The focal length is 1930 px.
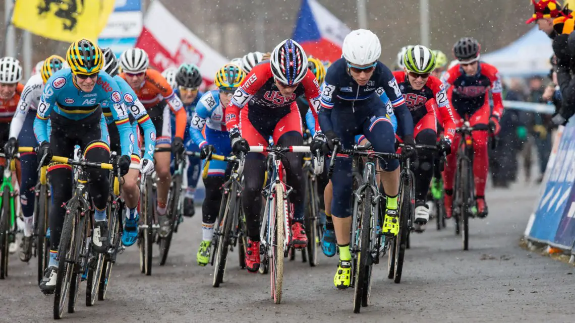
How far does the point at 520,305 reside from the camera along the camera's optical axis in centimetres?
1441

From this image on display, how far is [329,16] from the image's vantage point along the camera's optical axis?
132 ft

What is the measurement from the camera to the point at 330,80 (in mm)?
16422

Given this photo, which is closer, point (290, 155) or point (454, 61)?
point (290, 155)

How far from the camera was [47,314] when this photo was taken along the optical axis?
15.7 meters

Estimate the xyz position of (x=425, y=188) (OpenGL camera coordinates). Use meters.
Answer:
(1.42, -0.28, -19.78)

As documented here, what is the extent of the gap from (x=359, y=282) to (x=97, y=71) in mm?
3160

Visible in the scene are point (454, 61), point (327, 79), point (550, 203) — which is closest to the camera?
point (327, 79)

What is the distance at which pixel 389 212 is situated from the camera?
17.2 metres

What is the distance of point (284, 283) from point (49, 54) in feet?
184

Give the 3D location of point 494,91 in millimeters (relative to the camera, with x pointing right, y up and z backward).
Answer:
(2660, 894, -24750)

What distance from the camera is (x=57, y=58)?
21922 millimetres

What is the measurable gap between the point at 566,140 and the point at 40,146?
335 inches

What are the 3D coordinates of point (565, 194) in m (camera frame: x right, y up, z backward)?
(2.92, -0.35, -20.25)

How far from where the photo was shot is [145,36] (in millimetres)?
38406

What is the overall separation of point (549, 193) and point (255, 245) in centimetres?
542

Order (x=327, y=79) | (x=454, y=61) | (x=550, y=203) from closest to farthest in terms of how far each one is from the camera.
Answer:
(x=327, y=79) → (x=550, y=203) → (x=454, y=61)

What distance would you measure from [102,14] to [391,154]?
14.6 metres

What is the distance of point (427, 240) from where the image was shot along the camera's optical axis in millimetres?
25891

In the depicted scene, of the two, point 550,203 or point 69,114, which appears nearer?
point 69,114

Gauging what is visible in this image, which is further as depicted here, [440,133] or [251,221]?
[440,133]

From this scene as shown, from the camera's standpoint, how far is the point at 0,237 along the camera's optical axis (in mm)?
20281

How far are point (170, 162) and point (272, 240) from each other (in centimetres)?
761
